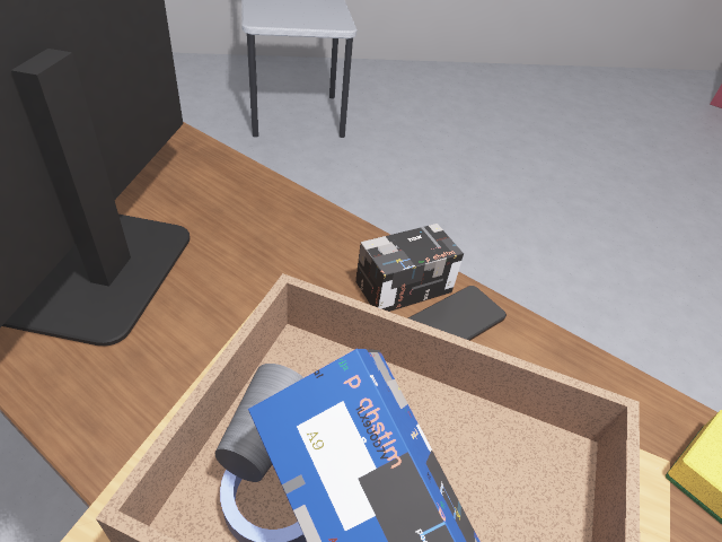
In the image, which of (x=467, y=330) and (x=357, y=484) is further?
(x=467, y=330)

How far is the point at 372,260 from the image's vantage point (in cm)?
63.8

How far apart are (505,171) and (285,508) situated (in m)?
2.002

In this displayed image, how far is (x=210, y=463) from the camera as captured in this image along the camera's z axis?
50.5 cm

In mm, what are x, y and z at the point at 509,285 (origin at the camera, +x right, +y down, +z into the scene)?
(493, 47, 1722)

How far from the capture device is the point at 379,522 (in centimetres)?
35.1

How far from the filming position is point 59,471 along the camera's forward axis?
19.31 inches

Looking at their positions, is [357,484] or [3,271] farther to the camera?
[3,271]

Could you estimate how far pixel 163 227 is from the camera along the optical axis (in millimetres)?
738

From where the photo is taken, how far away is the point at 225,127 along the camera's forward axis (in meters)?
2.282

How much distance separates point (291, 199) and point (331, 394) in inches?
20.10

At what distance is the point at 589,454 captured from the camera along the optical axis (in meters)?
0.552

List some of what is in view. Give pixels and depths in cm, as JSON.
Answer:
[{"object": "box", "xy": [407, 267], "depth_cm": 63.3}]

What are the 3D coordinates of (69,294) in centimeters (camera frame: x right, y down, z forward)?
(-35.7, 2.8, 63.3)

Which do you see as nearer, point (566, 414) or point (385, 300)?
point (566, 414)

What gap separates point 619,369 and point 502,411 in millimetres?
178

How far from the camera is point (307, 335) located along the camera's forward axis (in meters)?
0.630

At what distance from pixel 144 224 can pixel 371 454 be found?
53.1 centimetres
